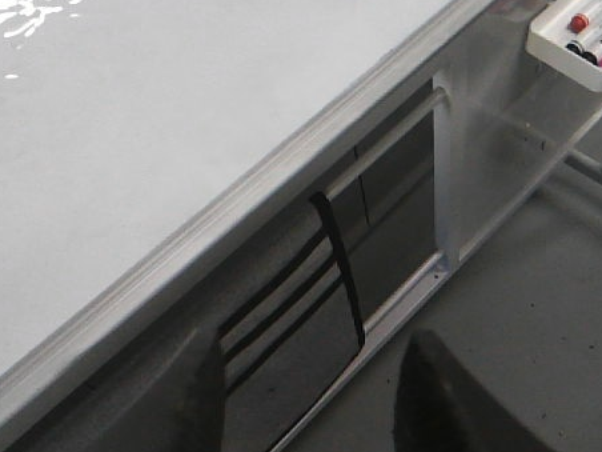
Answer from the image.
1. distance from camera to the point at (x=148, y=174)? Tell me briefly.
Looking through the camera, the point at (x=148, y=174) is about 331mm away.
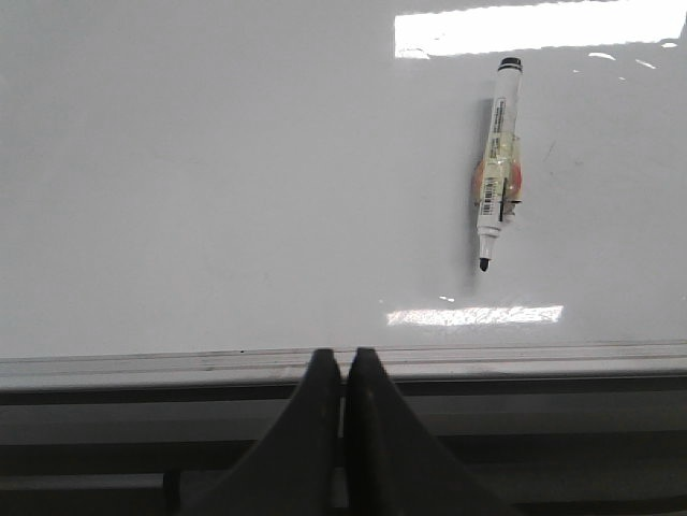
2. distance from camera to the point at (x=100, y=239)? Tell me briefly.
Looking through the camera, the point at (x=100, y=239) is about 343mm away.
